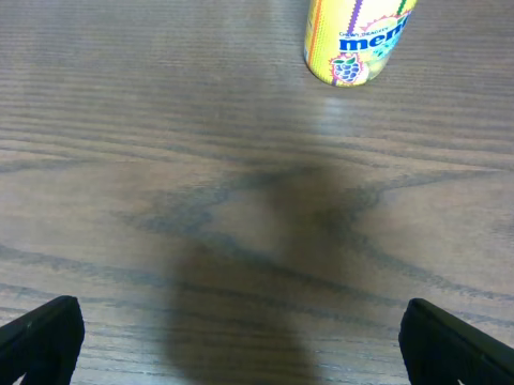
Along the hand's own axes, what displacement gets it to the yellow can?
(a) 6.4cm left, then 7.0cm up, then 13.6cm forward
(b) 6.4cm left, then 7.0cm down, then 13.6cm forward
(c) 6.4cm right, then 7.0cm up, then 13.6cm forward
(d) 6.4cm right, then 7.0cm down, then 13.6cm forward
c
